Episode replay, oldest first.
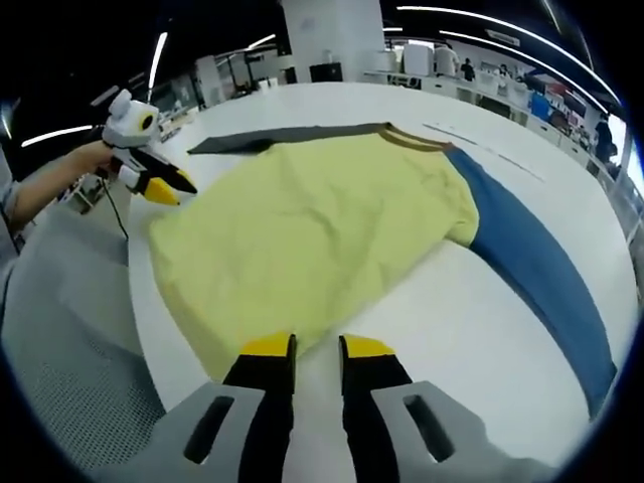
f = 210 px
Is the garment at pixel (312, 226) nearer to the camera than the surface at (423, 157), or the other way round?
The garment at pixel (312, 226).
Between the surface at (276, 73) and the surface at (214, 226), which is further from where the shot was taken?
The surface at (276, 73).
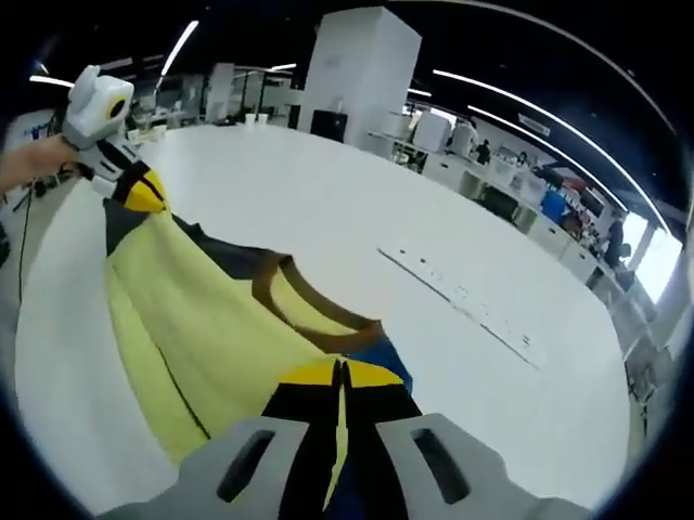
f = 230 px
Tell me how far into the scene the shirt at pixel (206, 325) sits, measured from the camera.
5.2 inches.
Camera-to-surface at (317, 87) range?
95.2 inches.
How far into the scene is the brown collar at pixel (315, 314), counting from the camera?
8.1 inches.
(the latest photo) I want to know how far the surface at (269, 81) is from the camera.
181.3 inches.
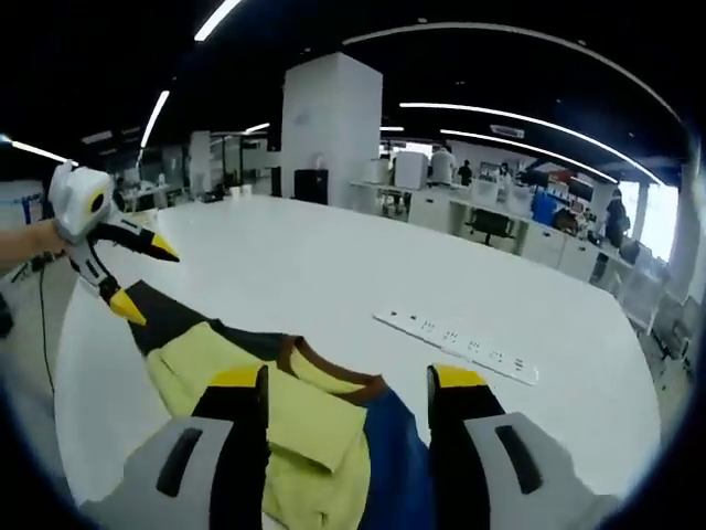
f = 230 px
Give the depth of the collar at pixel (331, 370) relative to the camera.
10.5 inches.
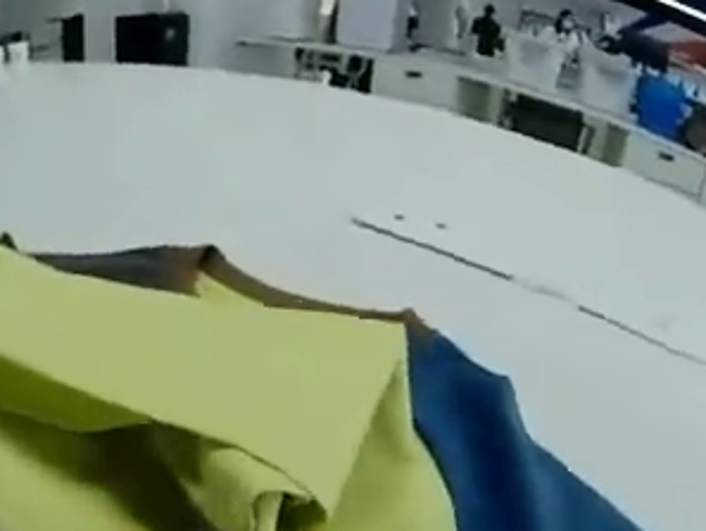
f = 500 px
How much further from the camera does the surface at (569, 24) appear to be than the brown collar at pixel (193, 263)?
196.2 inches.
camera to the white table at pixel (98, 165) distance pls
17.1 inches.
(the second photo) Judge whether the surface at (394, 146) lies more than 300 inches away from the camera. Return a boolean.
False
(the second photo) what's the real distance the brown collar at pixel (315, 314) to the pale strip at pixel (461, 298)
7.7 inches.
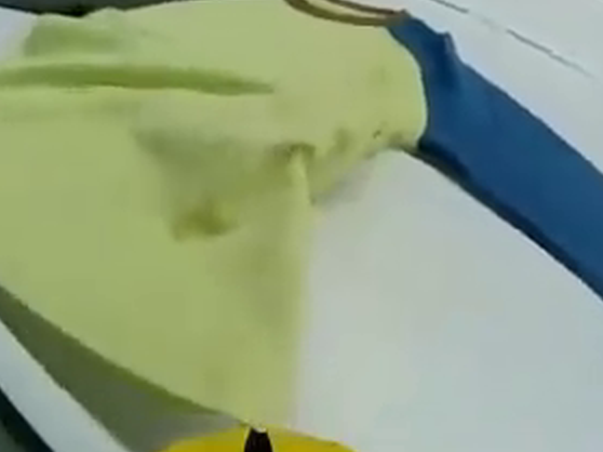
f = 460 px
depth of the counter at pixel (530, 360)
7.7 inches.
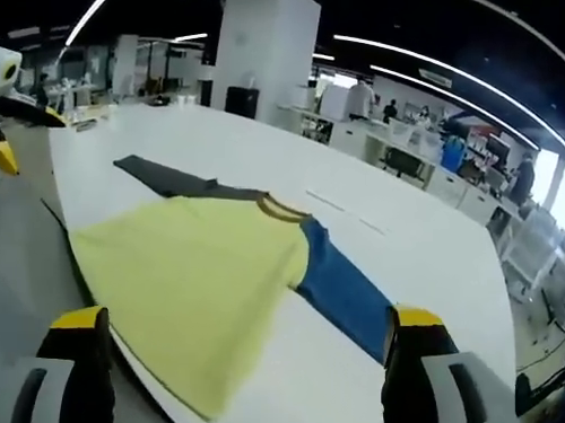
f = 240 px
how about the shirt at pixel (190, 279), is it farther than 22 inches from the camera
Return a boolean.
False
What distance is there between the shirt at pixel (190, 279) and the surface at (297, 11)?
141.3 inches.
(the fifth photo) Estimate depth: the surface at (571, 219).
10.4 inches.
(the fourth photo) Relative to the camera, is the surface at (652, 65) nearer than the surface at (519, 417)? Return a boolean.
False
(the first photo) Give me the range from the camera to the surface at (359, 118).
16.2 inches.
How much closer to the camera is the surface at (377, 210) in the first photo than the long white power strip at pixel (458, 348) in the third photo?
4.6 inches.
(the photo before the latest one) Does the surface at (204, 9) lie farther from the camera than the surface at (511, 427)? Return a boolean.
True
